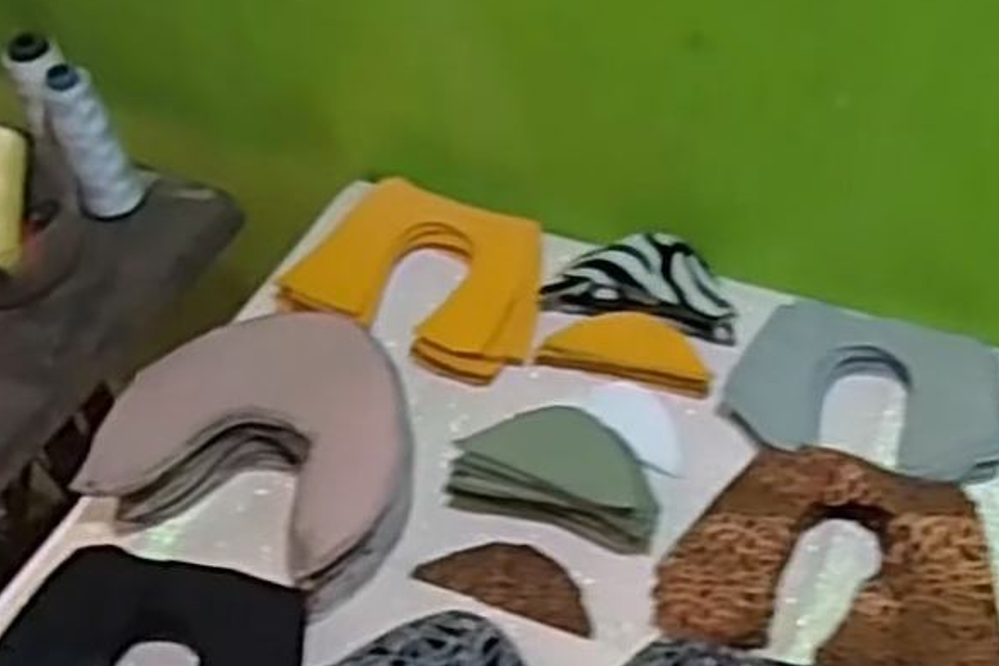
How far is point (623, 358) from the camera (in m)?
0.78
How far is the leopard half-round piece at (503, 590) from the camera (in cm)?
70.3
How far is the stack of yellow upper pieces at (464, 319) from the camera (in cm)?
83.3
